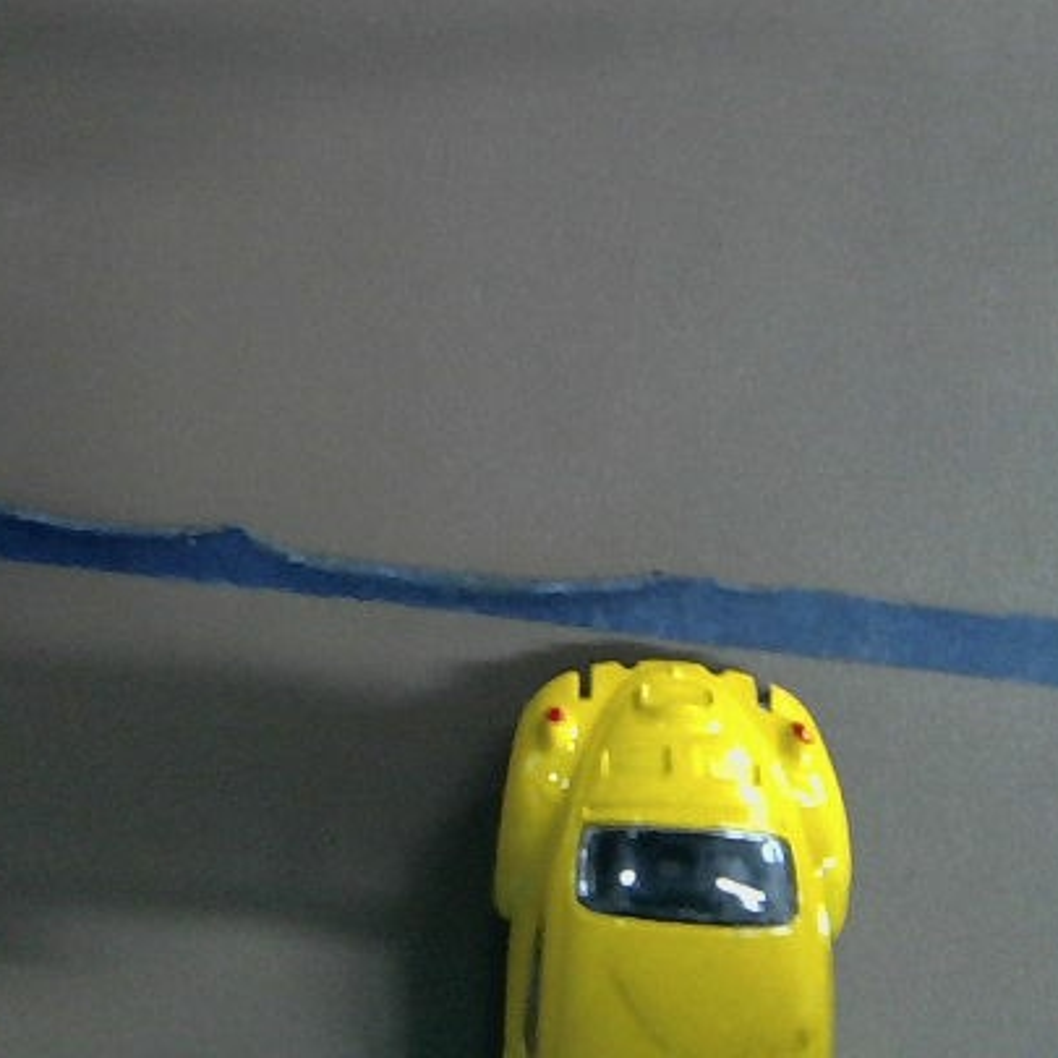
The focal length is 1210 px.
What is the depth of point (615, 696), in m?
0.165
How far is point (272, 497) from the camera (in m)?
0.183
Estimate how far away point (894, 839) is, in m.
0.178
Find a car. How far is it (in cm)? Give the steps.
Location: (672, 837)
Edges: (497, 859), (850, 859)
Size in the image = 850 - 497 = 353 px
Actual size ≈ 4.5 cm
Depth = focal length · actual size / size in the image = 1210 · 4.5 / 353 = 15.4 cm
